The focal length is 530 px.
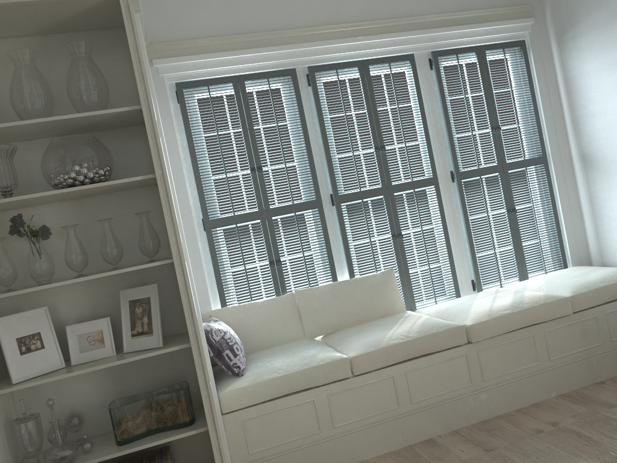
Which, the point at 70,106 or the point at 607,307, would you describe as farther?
the point at 607,307

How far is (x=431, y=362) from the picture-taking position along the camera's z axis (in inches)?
129

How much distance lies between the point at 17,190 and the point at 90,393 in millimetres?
1085

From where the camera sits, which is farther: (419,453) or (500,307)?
(500,307)

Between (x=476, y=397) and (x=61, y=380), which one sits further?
(x=476, y=397)

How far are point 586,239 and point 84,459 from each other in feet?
13.3

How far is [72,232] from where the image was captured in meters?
2.56

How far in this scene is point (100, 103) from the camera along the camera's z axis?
256 cm

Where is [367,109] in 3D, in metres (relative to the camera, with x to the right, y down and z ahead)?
(0.44, -0.91, 4.00)

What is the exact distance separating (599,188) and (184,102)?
3.27 meters

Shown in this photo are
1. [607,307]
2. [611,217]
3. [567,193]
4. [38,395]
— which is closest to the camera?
[38,395]

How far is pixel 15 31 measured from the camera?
2.61 m

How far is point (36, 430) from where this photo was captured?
2445 millimetres

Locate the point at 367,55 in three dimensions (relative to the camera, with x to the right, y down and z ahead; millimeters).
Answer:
(450, -1333, 4056)

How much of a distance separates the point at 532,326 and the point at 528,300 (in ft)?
0.56

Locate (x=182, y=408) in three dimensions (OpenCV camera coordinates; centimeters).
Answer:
(-61, 86, 259)

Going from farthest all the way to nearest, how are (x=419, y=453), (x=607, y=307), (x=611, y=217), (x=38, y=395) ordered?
(x=611, y=217), (x=607, y=307), (x=419, y=453), (x=38, y=395)

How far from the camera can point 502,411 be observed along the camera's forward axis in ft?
11.1

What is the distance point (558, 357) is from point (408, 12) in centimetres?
274

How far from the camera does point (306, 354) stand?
321 cm

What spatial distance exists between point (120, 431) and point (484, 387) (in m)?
2.15

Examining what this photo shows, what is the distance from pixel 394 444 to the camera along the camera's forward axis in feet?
10.4

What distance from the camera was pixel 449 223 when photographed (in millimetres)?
4223
